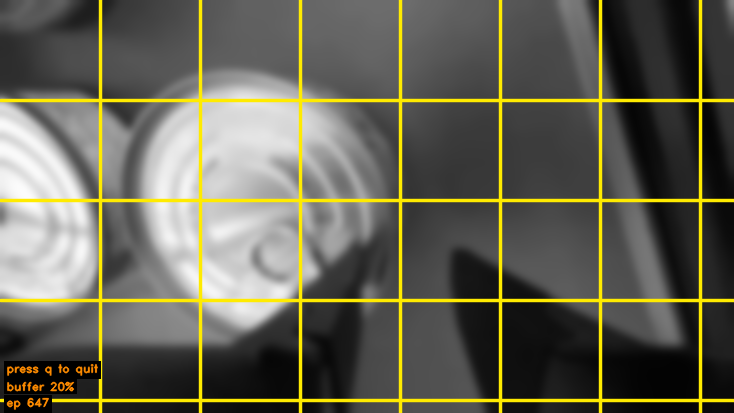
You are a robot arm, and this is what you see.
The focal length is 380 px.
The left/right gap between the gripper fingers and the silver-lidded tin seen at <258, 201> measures 4.2 cm left.
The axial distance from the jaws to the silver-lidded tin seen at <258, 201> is 0.8 cm.
